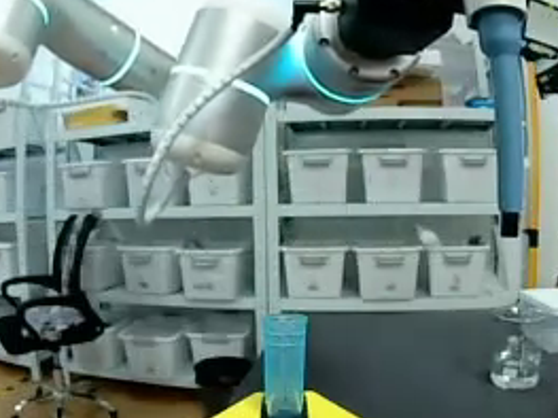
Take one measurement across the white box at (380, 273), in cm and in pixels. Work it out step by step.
Physical size ≈ 24.8 cm
Endpoints: (359, 273), (416, 273)
Size in pixels = 416 − 359 = 57 px
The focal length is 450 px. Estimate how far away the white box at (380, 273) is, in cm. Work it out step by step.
Distance = focal length × physical size / size in pixels = 450 × 24.8 / 57 = 195.8 cm
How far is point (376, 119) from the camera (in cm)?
188.2
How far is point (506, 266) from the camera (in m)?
2.118
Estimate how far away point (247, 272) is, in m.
2.082
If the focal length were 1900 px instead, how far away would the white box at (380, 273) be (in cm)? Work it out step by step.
Distance = focal length × physical size / size in pixels = 1900 × 24.8 / 57 = 826.7 cm
